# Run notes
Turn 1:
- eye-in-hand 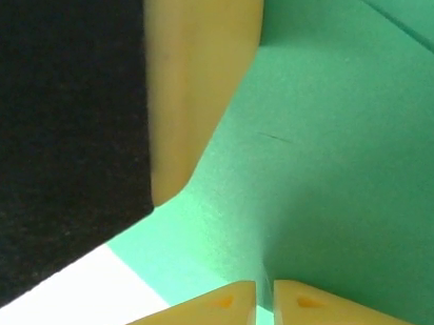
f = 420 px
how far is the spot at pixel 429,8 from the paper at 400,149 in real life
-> 0.023 m
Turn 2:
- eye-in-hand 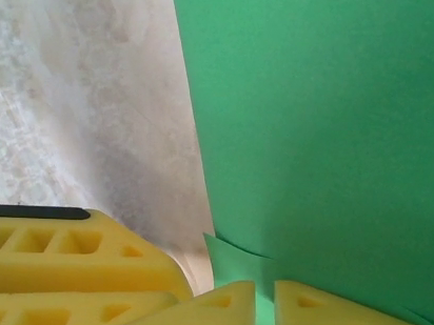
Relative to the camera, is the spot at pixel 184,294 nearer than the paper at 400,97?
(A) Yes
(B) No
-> B
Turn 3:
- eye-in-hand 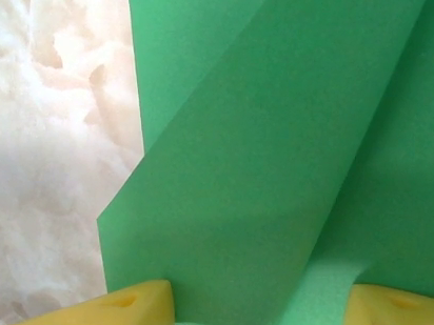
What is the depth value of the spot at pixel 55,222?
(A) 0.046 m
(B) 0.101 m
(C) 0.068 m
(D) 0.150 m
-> D
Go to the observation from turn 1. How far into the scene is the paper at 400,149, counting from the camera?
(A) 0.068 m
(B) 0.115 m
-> A
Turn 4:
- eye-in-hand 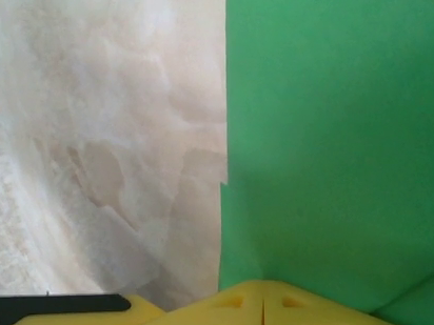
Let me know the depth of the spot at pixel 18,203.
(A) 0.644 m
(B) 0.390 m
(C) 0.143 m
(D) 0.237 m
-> D
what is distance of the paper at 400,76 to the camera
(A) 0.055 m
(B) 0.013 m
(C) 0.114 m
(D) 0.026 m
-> A
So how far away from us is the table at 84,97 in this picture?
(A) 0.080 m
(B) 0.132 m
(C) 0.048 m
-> B
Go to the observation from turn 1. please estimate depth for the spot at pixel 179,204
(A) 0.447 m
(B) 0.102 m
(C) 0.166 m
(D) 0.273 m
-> B
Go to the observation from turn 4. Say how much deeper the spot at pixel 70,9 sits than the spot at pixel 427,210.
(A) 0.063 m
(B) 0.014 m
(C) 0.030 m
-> A
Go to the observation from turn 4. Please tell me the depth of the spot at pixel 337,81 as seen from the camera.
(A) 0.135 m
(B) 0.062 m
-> B
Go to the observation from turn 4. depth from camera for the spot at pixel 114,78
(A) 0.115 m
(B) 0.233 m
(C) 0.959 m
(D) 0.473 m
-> A
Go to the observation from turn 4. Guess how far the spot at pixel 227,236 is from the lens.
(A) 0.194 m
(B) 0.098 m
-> B
